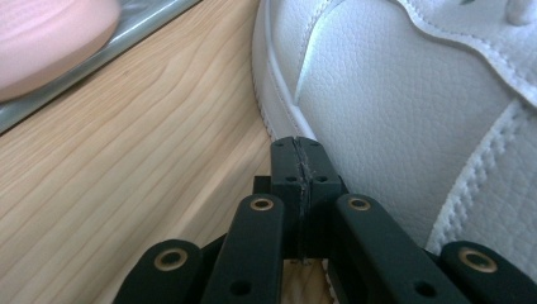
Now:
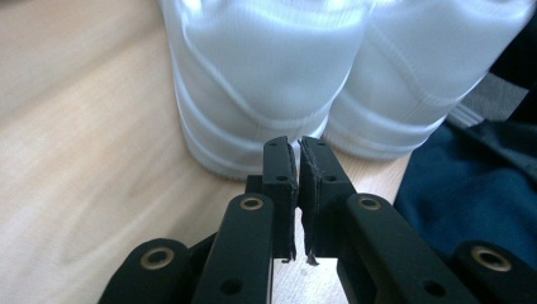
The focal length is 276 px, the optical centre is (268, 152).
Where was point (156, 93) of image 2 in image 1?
hidden
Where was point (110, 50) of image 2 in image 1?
[197, 159]
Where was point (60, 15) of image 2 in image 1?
[121, 108]
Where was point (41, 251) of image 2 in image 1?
out of view
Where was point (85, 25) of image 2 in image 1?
[157, 120]
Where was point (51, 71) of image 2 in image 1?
[122, 211]
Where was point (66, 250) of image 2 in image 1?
out of view
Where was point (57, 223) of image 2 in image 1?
out of view
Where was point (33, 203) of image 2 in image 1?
out of view
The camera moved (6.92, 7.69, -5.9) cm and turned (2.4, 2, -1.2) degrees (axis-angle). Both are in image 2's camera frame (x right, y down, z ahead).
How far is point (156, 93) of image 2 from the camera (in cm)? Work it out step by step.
Same point in image 1: hidden, so can't triangulate
Depth by eye ≈ 17.6 cm
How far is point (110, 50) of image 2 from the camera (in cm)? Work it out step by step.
Same point in image 1: (197, 159)
Lens distortion: small
Without the rotation = (197, 159) rotated by (-2.4, -2, 1.2) degrees = (186, 169)
Disparity in y = 169 − 50 = 119 px
Pixels from centre = 169 − 152 = 17 px
Depth = (focal length × move down − pixels from centre × move ahead) ÷ disparity = (276 × 7.69 − 17 × (-5.9)) ÷ 119 = (2122.44 − (-100.3)) ÷ 119 = 2222.74 ÷ 119 = 18.7 cm
